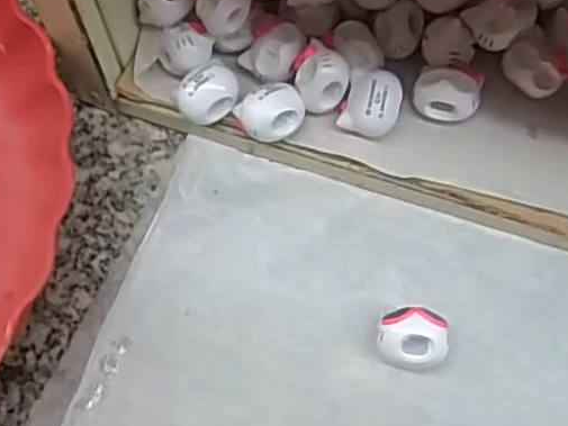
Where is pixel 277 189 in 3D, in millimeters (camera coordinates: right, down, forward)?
(-3, -10, 303)

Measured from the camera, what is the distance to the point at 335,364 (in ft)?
0.90

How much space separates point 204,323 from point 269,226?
47 mm

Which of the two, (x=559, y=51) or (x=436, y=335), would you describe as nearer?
(x=436, y=335)

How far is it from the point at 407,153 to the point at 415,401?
0.314 feet

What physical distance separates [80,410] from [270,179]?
11.8cm

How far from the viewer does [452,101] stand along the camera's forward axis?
284 millimetres

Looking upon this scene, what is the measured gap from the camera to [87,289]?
0.953 ft

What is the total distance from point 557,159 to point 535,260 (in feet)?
0.13

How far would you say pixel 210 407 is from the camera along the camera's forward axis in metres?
0.27

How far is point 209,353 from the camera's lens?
0.28 metres

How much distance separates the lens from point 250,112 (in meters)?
0.28

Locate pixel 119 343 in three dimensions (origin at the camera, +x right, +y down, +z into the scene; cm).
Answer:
(-6.2, 4.9, 27.4)

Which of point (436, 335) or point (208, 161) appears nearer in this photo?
point (436, 335)

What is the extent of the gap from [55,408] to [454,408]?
149 mm

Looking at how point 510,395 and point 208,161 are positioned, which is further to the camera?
point 208,161

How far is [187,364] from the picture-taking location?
0.902 feet

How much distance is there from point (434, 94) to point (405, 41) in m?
0.03

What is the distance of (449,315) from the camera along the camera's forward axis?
281mm

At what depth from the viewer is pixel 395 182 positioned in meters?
0.29

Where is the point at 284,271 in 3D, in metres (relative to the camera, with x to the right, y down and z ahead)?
(0.000, 0.023, 0.288)
